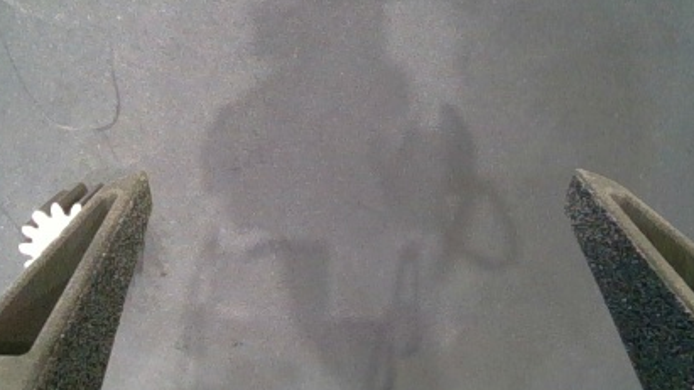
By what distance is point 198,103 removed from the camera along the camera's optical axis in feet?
0.85

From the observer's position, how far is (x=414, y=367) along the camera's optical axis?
1.028 ft

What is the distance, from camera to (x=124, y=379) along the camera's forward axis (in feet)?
1.00

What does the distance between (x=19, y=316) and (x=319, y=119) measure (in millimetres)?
194

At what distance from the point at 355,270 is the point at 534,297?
0.324ft

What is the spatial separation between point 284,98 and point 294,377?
0.522ft

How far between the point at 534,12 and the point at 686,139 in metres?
0.10

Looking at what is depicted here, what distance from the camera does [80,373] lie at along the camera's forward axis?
0.09 meters

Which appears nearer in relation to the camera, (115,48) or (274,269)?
(115,48)

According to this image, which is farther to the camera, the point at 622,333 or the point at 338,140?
the point at 338,140

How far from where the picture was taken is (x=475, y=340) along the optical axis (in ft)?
1.01

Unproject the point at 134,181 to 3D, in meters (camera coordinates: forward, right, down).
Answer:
(0.117, -0.047, -0.003)

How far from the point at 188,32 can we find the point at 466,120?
0.447 feet

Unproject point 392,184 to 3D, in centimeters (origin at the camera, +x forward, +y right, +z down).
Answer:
(27.7, 2.2, -0.5)

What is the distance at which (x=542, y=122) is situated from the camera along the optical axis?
0.887 ft

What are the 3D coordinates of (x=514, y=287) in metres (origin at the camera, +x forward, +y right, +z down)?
(0.299, 0.089, 0.050)

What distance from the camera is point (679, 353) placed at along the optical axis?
0.09 metres

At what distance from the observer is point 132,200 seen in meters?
0.11

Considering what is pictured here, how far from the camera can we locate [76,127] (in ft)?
0.84

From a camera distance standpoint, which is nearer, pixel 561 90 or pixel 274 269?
pixel 561 90

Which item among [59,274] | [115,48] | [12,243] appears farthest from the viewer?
[12,243]

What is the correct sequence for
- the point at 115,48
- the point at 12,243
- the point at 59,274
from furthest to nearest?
the point at 12,243 → the point at 115,48 → the point at 59,274
